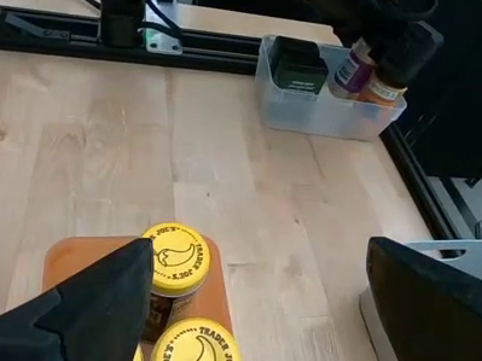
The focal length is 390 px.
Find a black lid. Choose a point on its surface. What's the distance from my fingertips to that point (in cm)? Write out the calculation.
Where the fingertips would meet: pixel (262, 253), depth ~ 10.9 cm
Black lid: pixel (410, 51), depth ~ 41.5 cm
Forward = object depth - fingertip depth = 41.5 - 10.9 = 30.6 cm
Right of the fingertips ~ 18.7 cm
Down from the fingertips ~ -16.3 cm
Straight-line distance = sqrt(forward**2 + right**2 + down**2) = sqrt(30.6**2 + 18.7**2 + (-16.3)**2) = 39.4 cm
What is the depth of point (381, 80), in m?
0.472
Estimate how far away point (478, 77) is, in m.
1.383
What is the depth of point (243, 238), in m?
0.399
